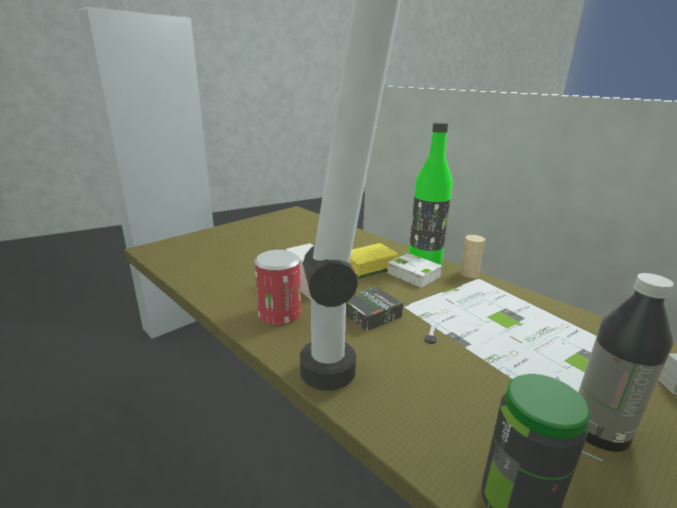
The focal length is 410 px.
pixel <78, 497> z-depth: 114 cm
measured depth of the jar at <534, 443>: 34 cm
the can at <278, 287> camera range: 66 cm
dist the can at <278, 287> to the jar at <534, 443>: 42 cm
